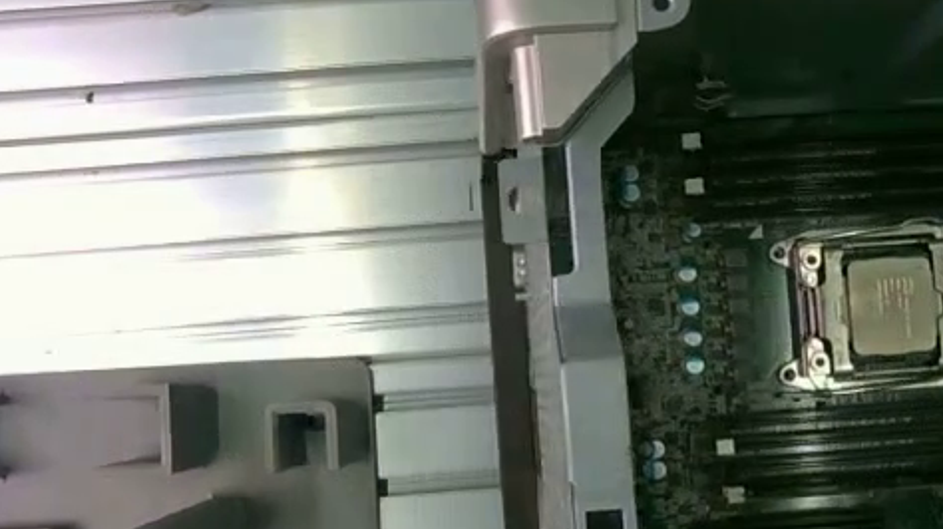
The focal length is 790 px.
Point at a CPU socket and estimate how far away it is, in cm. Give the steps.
Location: (888, 303)
Endpoints: (878, 228), (889, 387)
Apparent span = sqrt((889 - 878)^2 + (387 - 228)^2) = 159 px
Actual span ≈ 7.3 cm
Distance = focal length * actual span / apparent span = 790 * 7.3 / 159 = 36.3 cm
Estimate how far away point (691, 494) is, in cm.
35.6
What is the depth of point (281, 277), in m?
0.37
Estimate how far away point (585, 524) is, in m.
0.21
